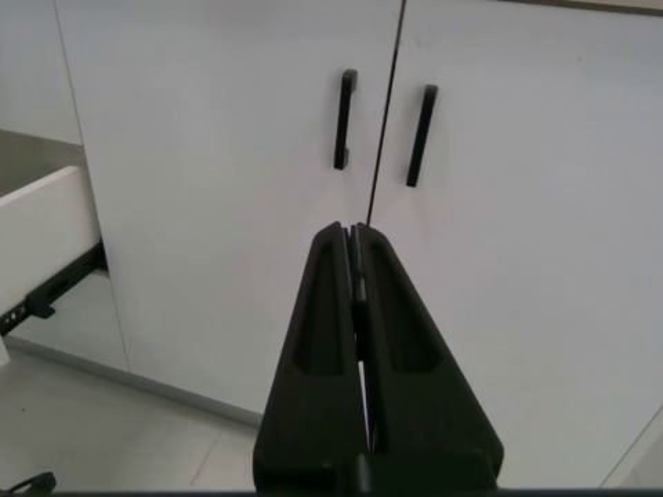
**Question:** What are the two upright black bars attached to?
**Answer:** They are attached to the white cabinet doors, one on each side of the gap.

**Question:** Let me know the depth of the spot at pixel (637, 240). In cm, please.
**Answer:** 49.7 centimeters

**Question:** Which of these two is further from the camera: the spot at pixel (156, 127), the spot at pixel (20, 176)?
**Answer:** The spot at pixel (20, 176)

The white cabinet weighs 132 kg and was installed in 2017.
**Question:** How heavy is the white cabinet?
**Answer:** 132 kg

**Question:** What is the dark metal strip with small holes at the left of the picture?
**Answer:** It is a slide rail for the pulled-out drawer.

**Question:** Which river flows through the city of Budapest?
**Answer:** The Danube

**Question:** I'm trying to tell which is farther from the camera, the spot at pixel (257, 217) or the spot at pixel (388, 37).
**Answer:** The spot at pixel (257, 217)

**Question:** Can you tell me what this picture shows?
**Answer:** A closed black gripper points toward a white two-door cabinet with black handles, with an open drawer to the left.

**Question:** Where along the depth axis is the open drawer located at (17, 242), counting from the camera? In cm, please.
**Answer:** 53.2 centimeters

